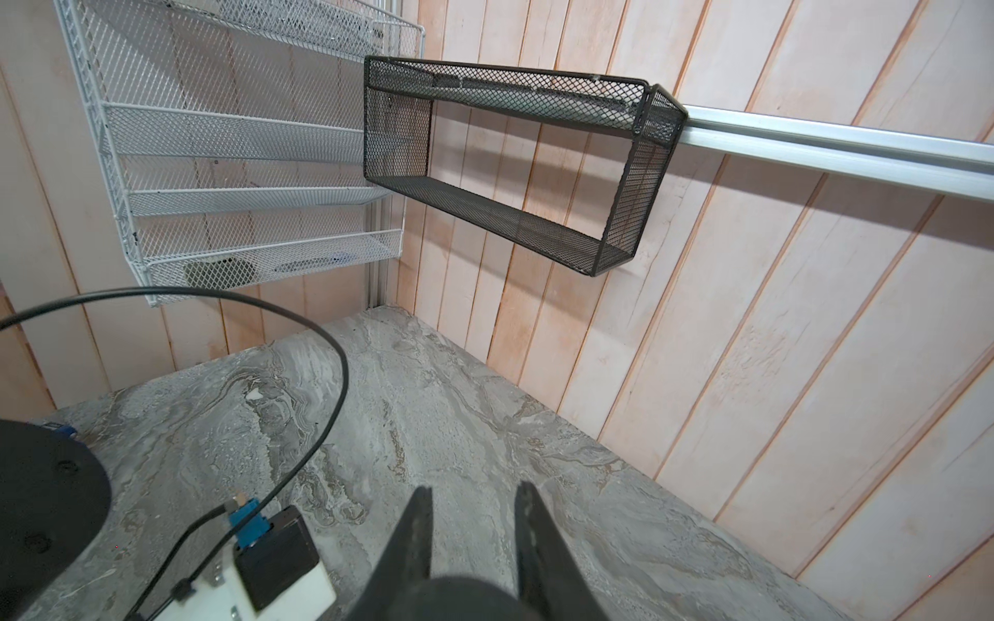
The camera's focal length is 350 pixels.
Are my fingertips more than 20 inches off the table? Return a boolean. False.
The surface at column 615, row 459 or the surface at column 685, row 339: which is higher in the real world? It's the surface at column 685, row 339.
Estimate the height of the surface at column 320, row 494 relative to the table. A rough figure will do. It's 0 inches up.
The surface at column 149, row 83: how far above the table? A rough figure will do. It's 13 inches up.
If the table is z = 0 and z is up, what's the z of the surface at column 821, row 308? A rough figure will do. Its height is 10 inches.
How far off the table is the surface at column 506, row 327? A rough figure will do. Its height is 3 inches.
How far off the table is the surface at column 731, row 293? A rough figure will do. It's 9 inches up.
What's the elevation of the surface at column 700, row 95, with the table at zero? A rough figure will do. Its height is 16 inches.
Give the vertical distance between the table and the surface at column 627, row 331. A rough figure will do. It's 6 inches up.
